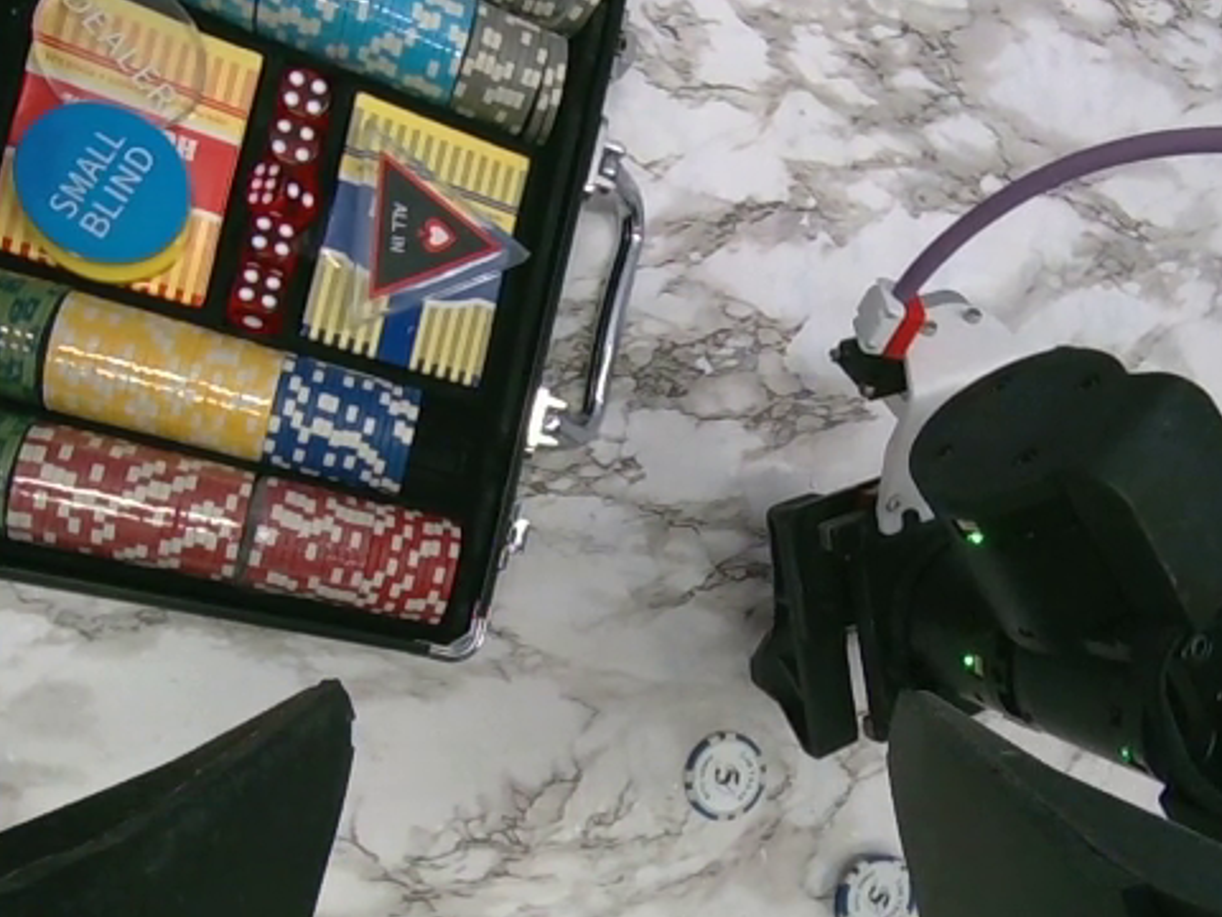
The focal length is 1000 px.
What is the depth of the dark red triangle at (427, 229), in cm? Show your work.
Actual size ≈ 4.0 cm
Edges: (378, 225), (489, 234)
Size in the image = √((489 − 378)² + (234 − 225)²) = 111 px
Distance = focal length × actual size / size in the image = 1000 × 4.0 / 111 = 36.0 cm
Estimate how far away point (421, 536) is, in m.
0.354
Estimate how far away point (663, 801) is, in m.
0.444
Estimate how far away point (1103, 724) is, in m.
0.274
